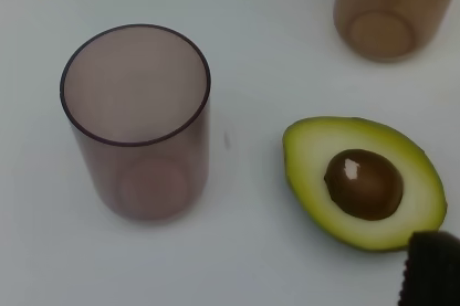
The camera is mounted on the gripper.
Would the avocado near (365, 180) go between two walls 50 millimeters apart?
no
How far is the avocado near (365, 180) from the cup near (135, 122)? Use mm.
134 millimeters
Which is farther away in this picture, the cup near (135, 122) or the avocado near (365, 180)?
the cup
